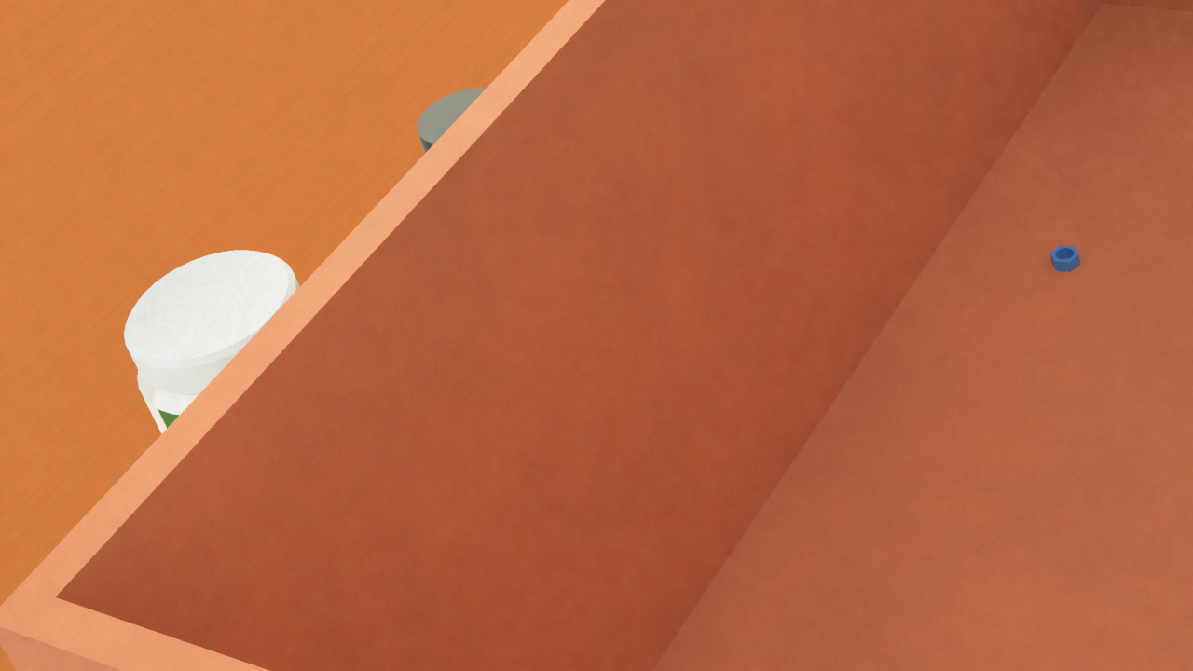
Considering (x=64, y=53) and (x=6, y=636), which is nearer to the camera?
(x=6, y=636)

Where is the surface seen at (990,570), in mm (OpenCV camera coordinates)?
(130, 78, 713)

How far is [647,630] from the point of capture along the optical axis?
0.708 metres

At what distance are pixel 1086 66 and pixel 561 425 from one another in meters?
0.378

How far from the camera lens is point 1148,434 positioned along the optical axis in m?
0.743

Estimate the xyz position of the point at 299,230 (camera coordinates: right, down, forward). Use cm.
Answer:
(-17.8, -6.3, 129.2)

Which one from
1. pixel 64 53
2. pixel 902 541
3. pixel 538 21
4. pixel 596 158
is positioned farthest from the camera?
pixel 538 21

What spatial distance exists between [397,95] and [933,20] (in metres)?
0.585

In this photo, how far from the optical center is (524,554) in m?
0.639

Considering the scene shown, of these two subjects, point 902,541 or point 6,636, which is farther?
point 902,541

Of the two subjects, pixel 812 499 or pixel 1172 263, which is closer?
pixel 812 499

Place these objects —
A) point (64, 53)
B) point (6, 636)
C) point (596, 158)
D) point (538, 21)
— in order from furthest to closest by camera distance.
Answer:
point (538, 21)
point (64, 53)
point (596, 158)
point (6, 636)

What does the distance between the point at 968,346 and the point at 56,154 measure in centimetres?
54.5

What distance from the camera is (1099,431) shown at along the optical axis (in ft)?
2.460

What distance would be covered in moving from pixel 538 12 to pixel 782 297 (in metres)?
0.722

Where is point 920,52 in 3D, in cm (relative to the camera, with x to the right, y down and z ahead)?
(12.1, -10.6, 80.5)

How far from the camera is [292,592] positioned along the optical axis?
1.809 ft

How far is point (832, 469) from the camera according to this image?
0.768 m

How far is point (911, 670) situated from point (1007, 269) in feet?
0.658

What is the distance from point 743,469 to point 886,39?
0.166 meters

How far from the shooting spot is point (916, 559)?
725 millimetres

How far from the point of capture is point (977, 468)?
2.462ft

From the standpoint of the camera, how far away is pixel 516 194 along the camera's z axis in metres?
0.604
